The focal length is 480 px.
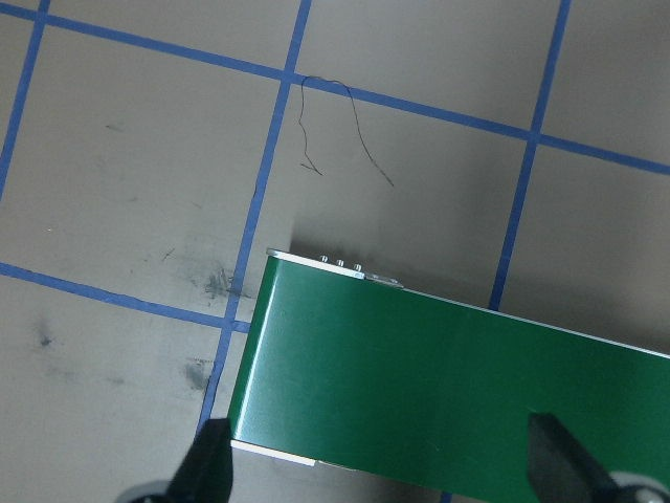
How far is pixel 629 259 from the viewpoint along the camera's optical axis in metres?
0.466

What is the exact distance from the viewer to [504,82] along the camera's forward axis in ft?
1.524

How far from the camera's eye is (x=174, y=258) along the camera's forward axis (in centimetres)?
46.0

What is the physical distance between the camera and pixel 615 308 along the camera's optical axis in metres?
0.465

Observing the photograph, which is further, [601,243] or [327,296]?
[601,243]

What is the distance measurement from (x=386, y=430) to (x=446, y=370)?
0.069 meters

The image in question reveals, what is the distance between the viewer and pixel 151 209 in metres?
0.460

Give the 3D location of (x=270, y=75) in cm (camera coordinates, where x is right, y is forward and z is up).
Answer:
(-6.7, 46.1, 16.4)

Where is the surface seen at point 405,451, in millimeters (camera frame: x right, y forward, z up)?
(53, 393, -165)

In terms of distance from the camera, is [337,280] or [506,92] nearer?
[337,280]

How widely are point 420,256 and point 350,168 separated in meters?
0.107

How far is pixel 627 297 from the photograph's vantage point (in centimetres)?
46.5

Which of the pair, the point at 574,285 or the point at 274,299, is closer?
the point at 274,299

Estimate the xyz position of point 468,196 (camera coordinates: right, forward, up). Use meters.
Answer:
(0.122, 0.464, 0.050)

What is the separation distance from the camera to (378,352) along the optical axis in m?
0.393

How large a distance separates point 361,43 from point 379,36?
1.8 centimetres

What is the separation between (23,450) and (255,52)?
0.438 m

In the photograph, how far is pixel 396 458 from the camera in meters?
0.393

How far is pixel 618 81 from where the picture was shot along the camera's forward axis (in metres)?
0.466

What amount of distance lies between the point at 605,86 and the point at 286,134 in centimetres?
31.1

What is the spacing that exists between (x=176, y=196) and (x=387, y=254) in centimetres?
20.8
